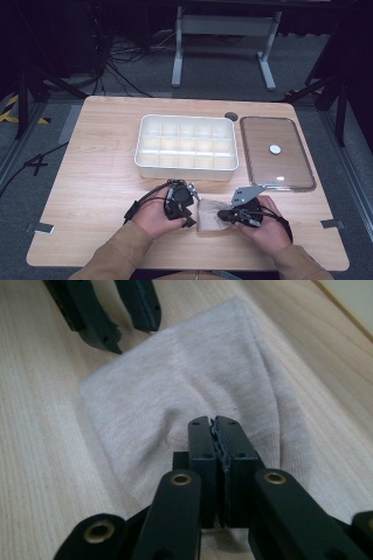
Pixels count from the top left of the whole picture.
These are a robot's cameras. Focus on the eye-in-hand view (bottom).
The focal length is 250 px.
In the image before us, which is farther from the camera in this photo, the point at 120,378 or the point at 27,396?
the point at 27,396

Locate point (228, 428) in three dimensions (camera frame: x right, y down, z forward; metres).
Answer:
(0.013, 0.003, 0.080)

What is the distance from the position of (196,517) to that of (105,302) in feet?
0.525

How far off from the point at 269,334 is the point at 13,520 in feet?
0.539

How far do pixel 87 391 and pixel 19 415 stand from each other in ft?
0.189

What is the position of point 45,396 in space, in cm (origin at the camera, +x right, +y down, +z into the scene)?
(-7.8, -1.3, 14.0)

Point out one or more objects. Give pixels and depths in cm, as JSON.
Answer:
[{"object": "cloth", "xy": [176, 368], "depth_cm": 11.3}]

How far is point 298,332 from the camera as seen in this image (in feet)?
0.489

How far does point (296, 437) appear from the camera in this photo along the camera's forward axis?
0.346 ft

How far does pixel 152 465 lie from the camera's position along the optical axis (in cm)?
9.9

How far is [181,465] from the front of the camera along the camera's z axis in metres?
0.074

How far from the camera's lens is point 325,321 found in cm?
15.1

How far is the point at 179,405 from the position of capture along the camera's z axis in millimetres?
105

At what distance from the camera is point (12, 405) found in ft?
0.455

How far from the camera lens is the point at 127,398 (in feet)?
0.349

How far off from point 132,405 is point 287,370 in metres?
0.088

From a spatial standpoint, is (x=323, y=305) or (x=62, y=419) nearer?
(x=62, y=419)
